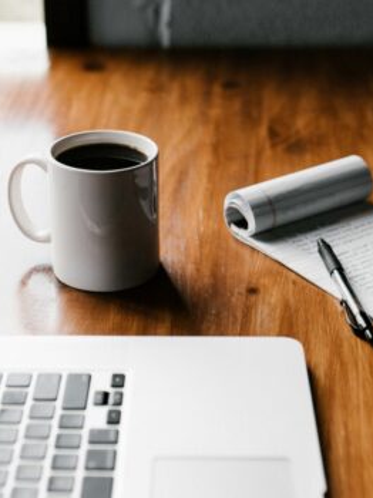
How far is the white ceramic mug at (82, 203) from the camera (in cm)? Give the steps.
Endpoints: (83, 131), (83, 291)
True size ≈ 13.2 cm
Size in pixels = 291 - 131 = 160 px
Focal length ≈ 980 px
Distance from the camera = focal length · true size / size in pixels = 980 · 13.2 / 160 = 80.8 cm
